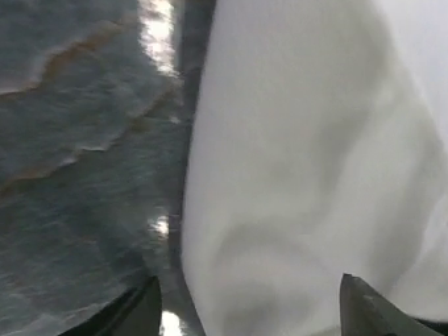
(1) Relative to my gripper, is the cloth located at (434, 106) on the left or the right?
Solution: right
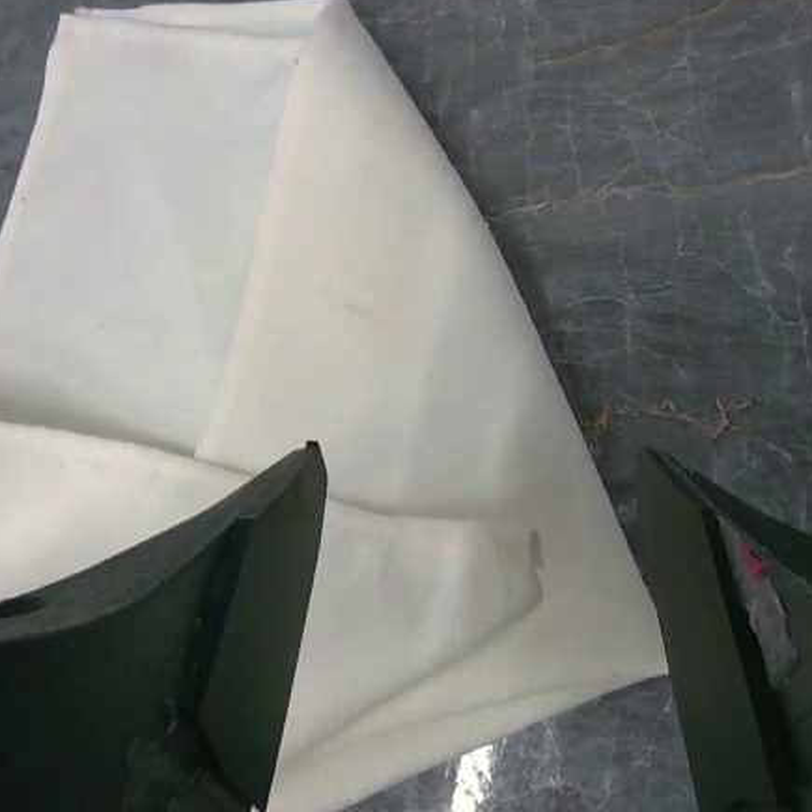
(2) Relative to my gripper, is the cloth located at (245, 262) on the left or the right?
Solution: left
